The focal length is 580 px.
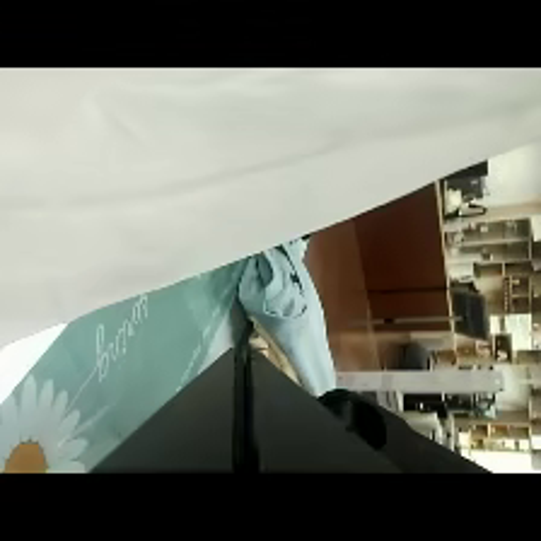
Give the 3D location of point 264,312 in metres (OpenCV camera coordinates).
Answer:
(0.015, 0.039, 0.686)

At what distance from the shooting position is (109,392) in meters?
0.459

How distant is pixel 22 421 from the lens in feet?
1.214

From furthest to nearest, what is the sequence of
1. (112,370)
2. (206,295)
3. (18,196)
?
(206,295) → (112,370) → (18,196)

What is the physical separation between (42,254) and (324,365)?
556 mm

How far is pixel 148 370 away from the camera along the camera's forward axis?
0.516 m

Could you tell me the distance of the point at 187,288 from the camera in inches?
23.48

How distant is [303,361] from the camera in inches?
30.66

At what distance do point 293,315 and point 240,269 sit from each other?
0.290 feet

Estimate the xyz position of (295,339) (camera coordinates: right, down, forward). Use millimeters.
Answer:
(56, 76, 744)

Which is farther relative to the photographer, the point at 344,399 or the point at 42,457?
the point at 344,399

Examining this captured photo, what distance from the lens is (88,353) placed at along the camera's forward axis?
17.20 inches

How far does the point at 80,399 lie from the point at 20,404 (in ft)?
0.201

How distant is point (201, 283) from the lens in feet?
2.066

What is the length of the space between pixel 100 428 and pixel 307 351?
39.6 centimetres

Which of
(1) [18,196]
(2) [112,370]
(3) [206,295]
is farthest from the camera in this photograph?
(3) [206,295]

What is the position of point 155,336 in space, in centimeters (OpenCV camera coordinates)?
(-8.8, 5.2, 53.1)

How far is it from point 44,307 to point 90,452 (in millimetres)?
118

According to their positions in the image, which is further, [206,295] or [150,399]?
[206,295]

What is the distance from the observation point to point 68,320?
415 millimetres

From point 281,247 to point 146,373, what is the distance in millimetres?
332

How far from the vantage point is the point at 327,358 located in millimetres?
890

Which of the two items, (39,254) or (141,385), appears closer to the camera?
(39,254)
